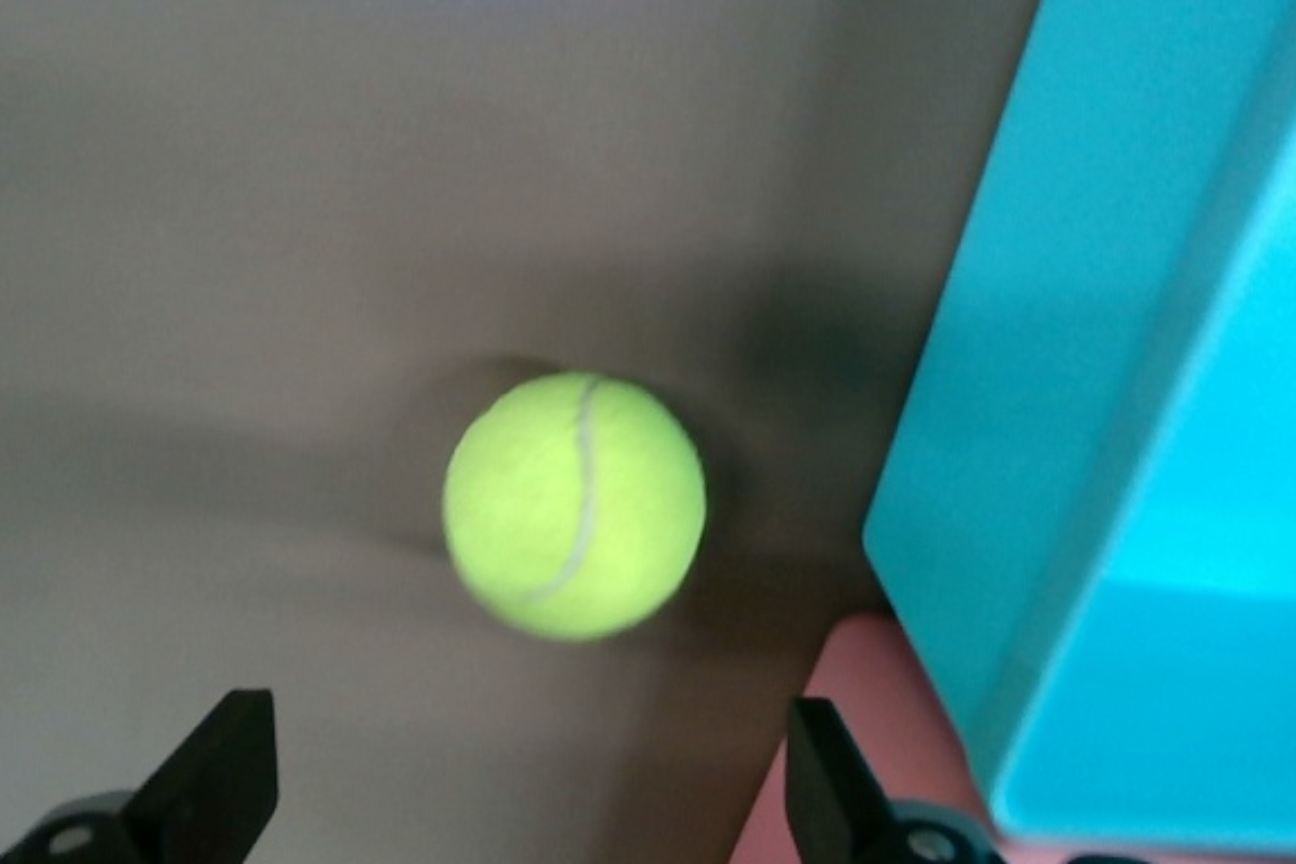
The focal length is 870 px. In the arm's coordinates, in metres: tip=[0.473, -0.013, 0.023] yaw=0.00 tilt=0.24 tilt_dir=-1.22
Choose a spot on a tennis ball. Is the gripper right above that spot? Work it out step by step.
Tennis ball: at (577, 482)
Spot straight below the gripper: (532, 617)
Error right in the picture ≈ 0.010 m
Error up in the picture ≈ 0.032 m
Picture right, in the arm's axes = (cos(yaw), sin(yaw)) = (cos(0.00), sin(0.00)) = (1.000, 0.000)
Picture up, in the arm's axes = (-sin(yaw), cos(yaw)) = (0.000, 1.000)
Move = error right × picture right + error up × picture up = 0.010 × (1.000, 0.000) + 0.032 × (0.000, 1.000) = (0.010, 0.032) m
Target = tip + move = (0.473, -0.013) + (0.010, 0.032) = (0.483, 0.019) m
Distance to move = √(0.010² + 0.032²) = 0.034 m
Lined up (within 0.02 m)? 0.034 ≥ 0.02, so no
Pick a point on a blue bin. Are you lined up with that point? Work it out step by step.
Blue bin: at (1087, 529)
Spot straight below the gripper: (532, 617)
Error right in the picture ≈ 0.099 m
Error up in the picture ≈ 0.037 m
Picture right, in the arm's axes = (cos(yaw), sin(yaw)) = (cos(0.00), sin(0.00)) = (1.000, 0.000)
Picture up, in the arm's axes = (-sin(yaw), cos(yaw)) = (0.000, 1.000)
Move = error right × picture right + error up × picture up = 0.099 × (1.000, 0.000) + 0.037 × (0.000, 1.000) = (0.099, 0.037) m
Target = tip + move = (0.473, -0.013) + (0.099, 0.037) = (0.572, 0.024) m
Distance to move = √(0.099² + 0.037²) = 0.106 m
Lined up (within 0.02 m)? 0.106 ≥ 0.02, so no
